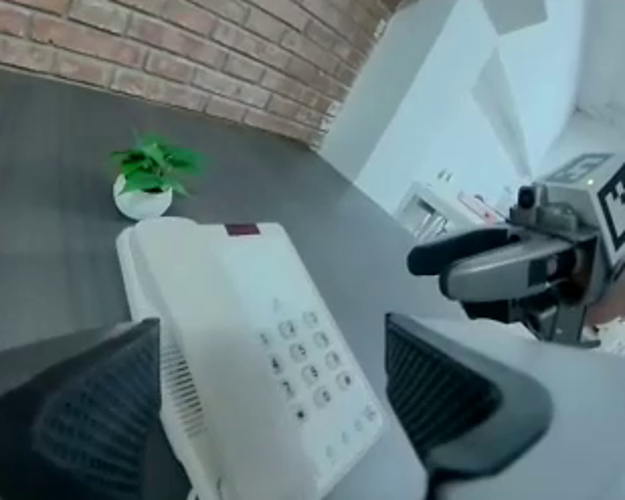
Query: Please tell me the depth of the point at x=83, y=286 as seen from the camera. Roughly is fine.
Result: 21 cm
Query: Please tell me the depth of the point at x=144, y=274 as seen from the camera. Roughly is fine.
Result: 17 cm
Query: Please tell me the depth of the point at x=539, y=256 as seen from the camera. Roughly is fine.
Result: 20 cm
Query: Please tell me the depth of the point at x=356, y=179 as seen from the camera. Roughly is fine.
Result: 97 cm
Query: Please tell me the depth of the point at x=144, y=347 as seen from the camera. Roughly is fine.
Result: 8 cm
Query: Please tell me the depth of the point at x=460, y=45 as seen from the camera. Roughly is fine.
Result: 82 cm
